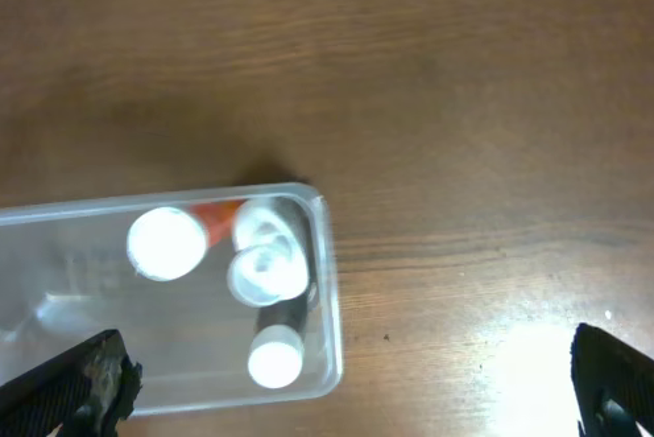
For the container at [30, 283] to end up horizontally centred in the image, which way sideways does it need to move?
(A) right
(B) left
A
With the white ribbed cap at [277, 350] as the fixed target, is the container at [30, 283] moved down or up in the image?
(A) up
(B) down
B
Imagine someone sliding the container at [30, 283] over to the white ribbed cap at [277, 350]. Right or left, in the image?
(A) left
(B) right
B
